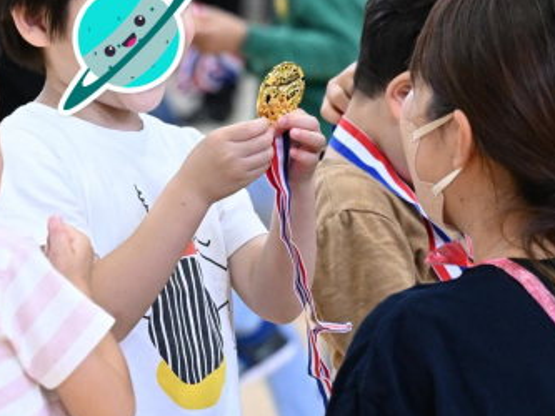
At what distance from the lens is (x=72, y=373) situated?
290 cm

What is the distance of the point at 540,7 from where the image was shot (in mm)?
2769

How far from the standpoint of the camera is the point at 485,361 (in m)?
2.62

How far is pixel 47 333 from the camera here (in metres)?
2.88

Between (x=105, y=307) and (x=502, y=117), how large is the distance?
0.54m

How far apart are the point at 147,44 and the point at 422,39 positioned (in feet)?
1.16

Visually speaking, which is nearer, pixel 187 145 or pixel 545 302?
pixel 545 302

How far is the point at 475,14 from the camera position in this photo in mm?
2812

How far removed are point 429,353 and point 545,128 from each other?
0.79 ft

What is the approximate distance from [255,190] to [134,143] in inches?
130

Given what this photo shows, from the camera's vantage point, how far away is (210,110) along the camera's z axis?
50.4 ft

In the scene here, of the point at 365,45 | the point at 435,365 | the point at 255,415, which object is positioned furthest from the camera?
the point at 255,415

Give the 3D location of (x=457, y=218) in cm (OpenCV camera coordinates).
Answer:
(15, 1, 295)

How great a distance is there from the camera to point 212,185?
3.10 metres

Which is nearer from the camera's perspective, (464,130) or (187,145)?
(464,130)

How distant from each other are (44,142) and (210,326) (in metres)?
0.29

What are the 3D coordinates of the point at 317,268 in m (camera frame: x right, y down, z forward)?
(0.04, 0.07, 3.84)

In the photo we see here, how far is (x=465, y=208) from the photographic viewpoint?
2.92 metres

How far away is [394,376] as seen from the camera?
262 cm

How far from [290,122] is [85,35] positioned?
21cm

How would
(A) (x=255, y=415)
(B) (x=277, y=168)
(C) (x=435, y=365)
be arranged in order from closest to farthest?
1. (C) (x=435, y=365)
2. (B) (x=277, y=168)
3. (A) (x=255, y=415)

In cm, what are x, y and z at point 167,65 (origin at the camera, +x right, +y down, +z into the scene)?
(-11, -14, 327)

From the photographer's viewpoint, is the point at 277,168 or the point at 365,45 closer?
the point at 277,168
